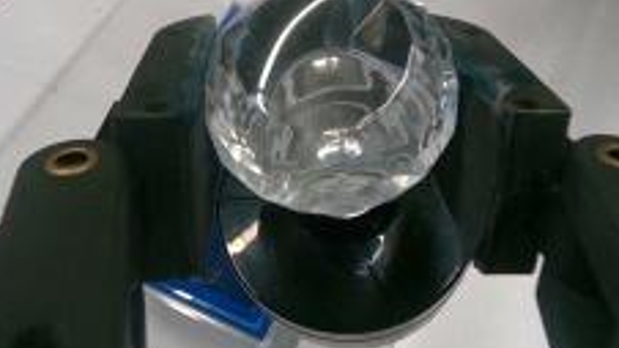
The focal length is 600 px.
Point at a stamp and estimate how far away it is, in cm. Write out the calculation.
Pixel: (332, 97)
Opposite edges: (225, 168), (438, 156)
Size in pixels = √((438 − 225)² + (168 − 156)²) = 213 px
Real size ≈ 3.4 cm
Distance from the camera = focal length × real size ÷ size in pixels = 600 × 3.4 ÷ 213 = 9.6 cm
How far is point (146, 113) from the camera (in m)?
0.082
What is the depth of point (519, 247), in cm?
8.9
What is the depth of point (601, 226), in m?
0.068
